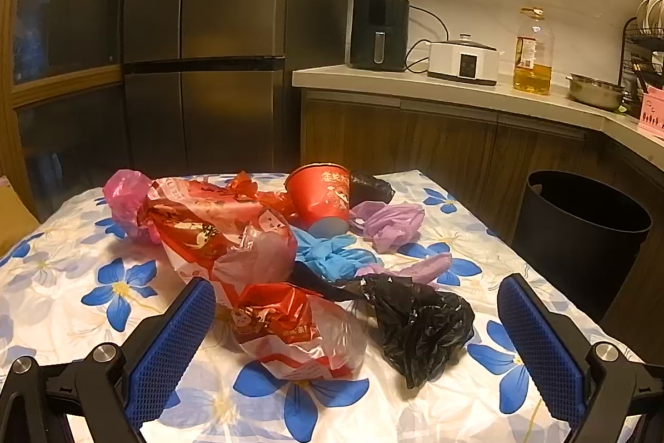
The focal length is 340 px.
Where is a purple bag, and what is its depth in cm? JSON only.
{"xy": [390, 220], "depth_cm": 40.8}
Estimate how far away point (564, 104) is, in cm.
88.0
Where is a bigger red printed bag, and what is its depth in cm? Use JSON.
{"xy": [212, 237], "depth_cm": 23.7}
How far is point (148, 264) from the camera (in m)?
0.329
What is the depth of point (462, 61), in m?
1.091
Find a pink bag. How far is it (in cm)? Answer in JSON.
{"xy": [126, 200], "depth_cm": 30.5}
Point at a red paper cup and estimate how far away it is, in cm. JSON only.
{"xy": [320, 198], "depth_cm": 40.1}
